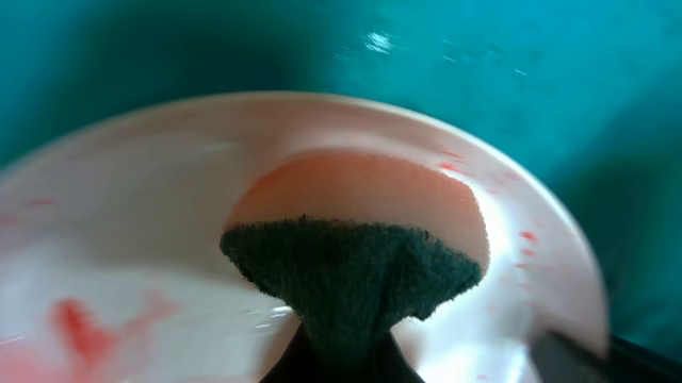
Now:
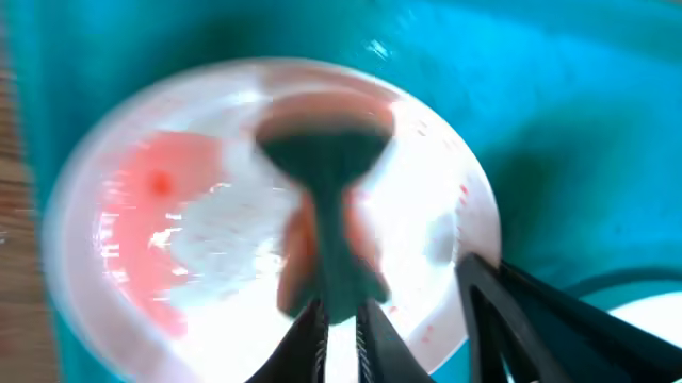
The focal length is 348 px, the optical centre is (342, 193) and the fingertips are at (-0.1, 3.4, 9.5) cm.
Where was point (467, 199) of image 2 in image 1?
[536, 249]
